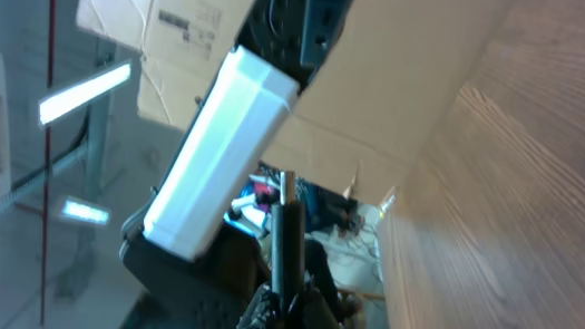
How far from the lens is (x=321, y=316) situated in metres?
0.07

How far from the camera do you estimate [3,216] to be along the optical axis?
370.6cm

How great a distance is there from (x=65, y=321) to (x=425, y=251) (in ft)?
16.91

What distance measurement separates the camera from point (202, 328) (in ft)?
1.02

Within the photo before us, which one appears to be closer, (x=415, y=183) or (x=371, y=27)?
(x=371, y=27)

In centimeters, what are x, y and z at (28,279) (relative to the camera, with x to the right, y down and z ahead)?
(-319.4, 139.1, 436.6)

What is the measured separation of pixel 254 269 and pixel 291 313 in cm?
27.9

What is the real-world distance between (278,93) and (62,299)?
18.313 ft

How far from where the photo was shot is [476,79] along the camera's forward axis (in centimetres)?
70.8

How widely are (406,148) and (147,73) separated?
622 mm

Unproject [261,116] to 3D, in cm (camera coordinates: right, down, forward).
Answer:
(-2.1, -3.2, 24.7)

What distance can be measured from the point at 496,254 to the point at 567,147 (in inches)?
6.24

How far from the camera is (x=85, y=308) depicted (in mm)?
4608

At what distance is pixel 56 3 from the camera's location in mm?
3155

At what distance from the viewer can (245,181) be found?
27.5cm

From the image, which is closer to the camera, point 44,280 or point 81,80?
point 81,80

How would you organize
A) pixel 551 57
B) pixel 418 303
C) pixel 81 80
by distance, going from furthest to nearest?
pixel 81 80 > pixel 418 303 > pixel 551 57

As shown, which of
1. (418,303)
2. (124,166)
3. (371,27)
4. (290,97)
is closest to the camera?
(290,97)

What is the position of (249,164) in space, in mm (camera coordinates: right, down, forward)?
(-31, 0, 265)

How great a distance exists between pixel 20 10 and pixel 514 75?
3.71 m

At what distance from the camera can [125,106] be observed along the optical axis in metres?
4.24

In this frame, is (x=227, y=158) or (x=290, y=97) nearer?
(x=290, y=97)

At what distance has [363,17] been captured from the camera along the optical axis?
2.389 ft
